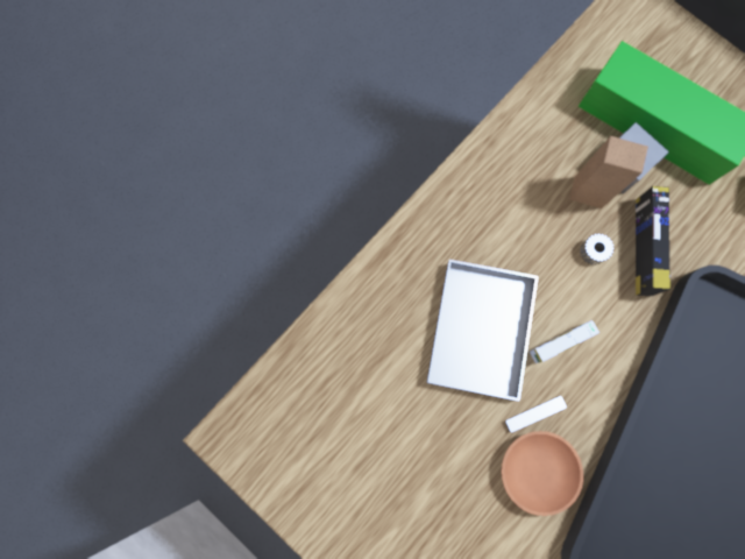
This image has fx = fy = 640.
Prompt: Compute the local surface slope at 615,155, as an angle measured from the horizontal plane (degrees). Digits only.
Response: 0

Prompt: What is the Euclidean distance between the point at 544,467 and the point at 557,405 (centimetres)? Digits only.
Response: 7

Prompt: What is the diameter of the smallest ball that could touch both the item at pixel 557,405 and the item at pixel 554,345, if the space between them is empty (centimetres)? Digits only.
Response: 4

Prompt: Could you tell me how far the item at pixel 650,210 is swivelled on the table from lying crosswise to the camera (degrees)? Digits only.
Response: 85

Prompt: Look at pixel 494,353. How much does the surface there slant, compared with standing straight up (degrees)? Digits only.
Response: 90

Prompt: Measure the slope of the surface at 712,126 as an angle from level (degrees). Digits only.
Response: 0

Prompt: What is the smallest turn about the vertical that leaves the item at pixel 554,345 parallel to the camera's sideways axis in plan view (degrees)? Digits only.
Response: 26

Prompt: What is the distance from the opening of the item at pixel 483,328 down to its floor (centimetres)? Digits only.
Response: 2

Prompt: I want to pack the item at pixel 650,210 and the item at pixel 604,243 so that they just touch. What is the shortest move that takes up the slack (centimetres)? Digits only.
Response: 3

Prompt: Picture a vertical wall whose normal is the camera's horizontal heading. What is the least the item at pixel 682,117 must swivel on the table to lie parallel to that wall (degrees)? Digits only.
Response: 34

